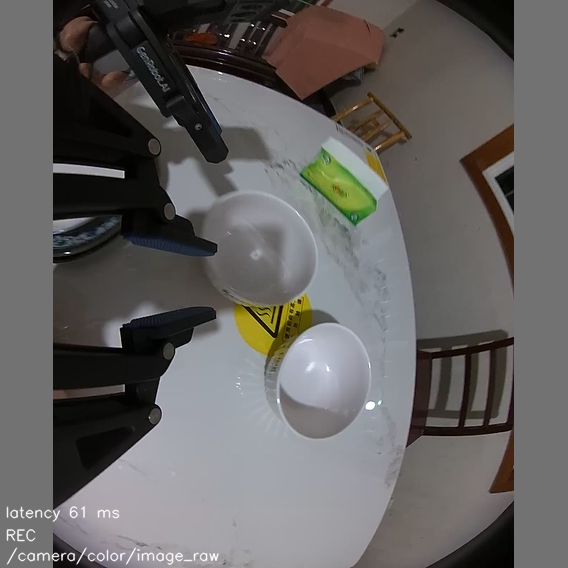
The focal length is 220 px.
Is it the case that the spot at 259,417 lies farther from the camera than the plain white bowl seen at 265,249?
No
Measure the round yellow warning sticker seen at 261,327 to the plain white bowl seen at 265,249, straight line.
9.1 cm
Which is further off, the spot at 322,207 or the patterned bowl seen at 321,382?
The spot at 322,207
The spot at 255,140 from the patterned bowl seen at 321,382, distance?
39.0 cm
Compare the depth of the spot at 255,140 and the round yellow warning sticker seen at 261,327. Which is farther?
The spot at 255,140
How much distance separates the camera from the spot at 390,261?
38.7 cm
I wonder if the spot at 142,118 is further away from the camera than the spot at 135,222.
Yes
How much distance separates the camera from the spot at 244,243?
25.3 cm
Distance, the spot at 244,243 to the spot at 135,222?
19.5 cm
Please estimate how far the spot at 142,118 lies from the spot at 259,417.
46.1 cm
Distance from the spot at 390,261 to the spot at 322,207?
18.2 cm
